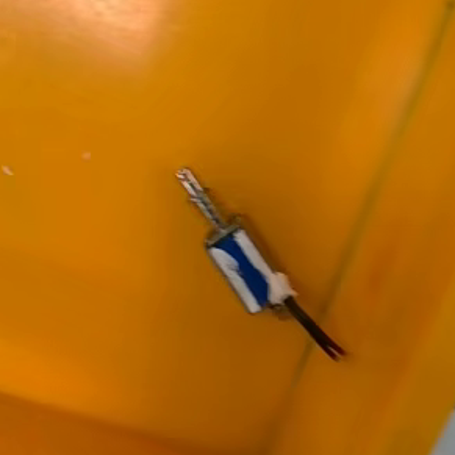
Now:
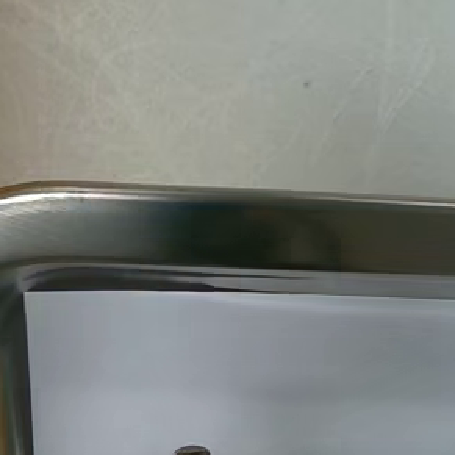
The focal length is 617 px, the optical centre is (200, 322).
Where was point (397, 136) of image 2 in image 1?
out of view
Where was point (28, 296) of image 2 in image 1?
hidden
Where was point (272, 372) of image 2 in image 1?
out of view
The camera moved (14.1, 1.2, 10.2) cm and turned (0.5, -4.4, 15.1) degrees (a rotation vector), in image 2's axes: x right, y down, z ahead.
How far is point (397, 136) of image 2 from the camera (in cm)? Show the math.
Match in image 1: out of view, so can't triangulate
Depth by eye ≈ 12.2 cm
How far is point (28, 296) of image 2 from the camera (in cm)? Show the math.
Match in image 1: hidden, so can't triangulate
Depth by eye ≈ 12.4 cm
